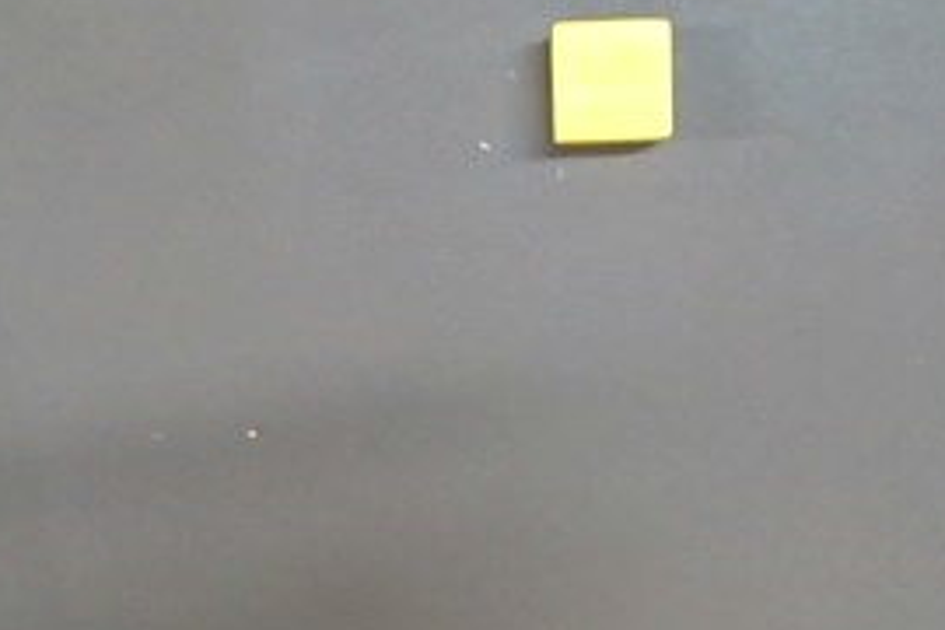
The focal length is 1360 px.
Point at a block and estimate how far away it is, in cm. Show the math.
Position in the image: (610, 82)
Edges: (609, 19), (609, 148)
Span in the image = 148 - 19 = 129 px
Real span ≈ 5.4 cm
Distance = focal length · real span / span in the image = 1360 · 5.4 / 129 = 56.9 cm
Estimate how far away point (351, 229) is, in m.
0.622
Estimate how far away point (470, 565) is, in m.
0.649
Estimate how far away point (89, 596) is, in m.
0.657
